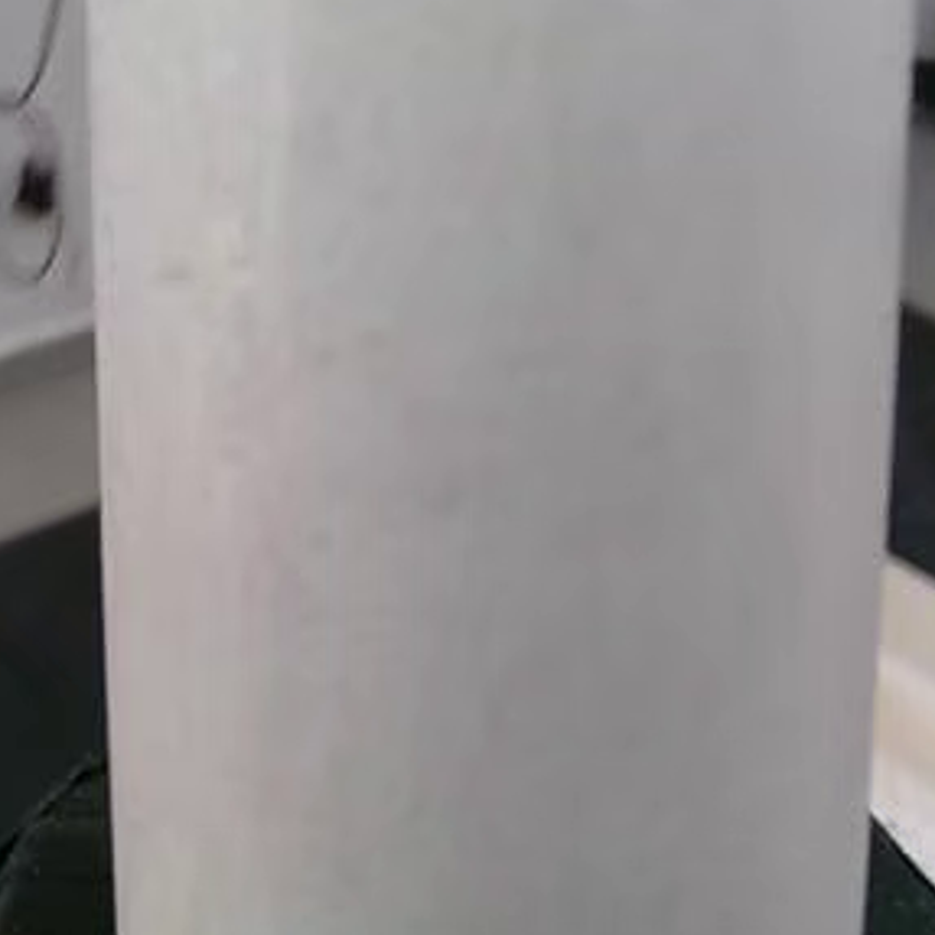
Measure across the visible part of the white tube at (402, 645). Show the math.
True span ≈ 3.5 cm
Endpoints: (112, 645), (871, 645)
Apparent span = 871 − 112 = 759 px
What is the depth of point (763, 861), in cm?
5.7
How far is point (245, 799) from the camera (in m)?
0.06
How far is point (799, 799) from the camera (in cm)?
5.8
